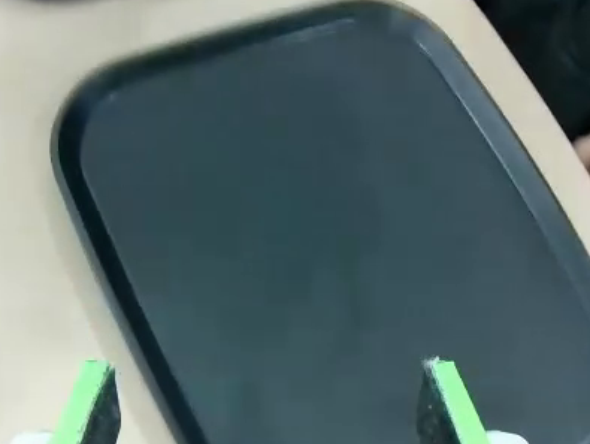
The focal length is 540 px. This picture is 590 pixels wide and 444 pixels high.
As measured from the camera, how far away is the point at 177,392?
0.239 meters

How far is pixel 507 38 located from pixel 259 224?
30.9cm

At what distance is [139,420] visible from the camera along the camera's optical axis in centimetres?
23.4

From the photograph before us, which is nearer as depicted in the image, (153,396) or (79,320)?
(153,396)

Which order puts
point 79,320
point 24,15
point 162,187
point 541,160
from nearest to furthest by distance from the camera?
point 79,320 < point 162,187 < point 24,15 < point 541,160

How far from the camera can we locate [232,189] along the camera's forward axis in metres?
0.284

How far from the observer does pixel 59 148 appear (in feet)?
0.842

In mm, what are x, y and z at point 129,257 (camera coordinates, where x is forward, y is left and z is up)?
(258, 82, -18)

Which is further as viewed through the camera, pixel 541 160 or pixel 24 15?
pixel 541 160

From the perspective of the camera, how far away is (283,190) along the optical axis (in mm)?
290

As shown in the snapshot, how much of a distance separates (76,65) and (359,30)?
0.185m

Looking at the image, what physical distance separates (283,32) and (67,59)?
0.445ft

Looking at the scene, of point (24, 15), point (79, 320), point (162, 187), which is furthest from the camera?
point (24, 15)

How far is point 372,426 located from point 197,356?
94mm

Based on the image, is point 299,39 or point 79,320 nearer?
point 79,320

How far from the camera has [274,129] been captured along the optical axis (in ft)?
0.994

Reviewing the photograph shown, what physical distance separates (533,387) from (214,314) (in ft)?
0.614

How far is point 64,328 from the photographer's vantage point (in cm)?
24.1

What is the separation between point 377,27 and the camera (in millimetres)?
351

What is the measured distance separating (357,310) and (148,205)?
0.397ft

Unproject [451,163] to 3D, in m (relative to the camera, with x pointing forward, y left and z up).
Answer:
(0.323, -0.098, 0.036)

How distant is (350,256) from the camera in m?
0.285

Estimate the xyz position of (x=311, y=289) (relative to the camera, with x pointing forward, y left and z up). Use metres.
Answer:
(0.273, -0.009, -0.034)
